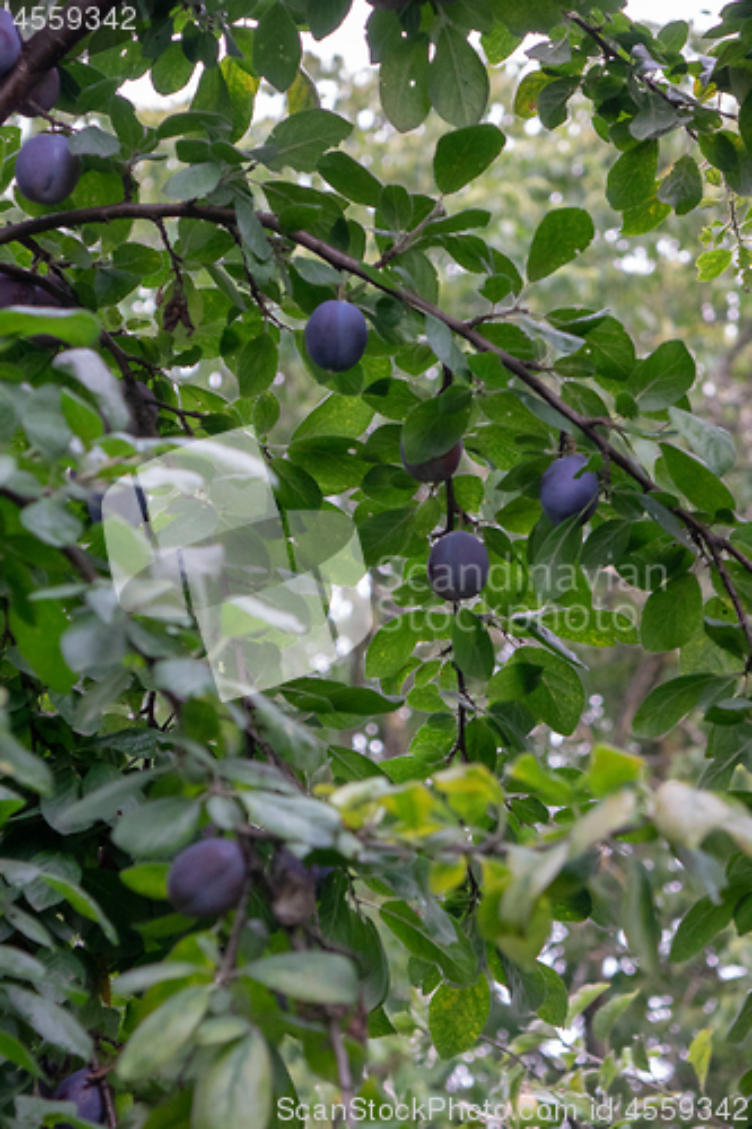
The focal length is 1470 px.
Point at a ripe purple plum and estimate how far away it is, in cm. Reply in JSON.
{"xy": [206, 877], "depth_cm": 69.3}
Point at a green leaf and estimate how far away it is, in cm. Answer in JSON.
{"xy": [308, 976], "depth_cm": 62.8}
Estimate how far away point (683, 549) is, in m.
0.994
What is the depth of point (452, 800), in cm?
65.2
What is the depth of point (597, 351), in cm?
100.1
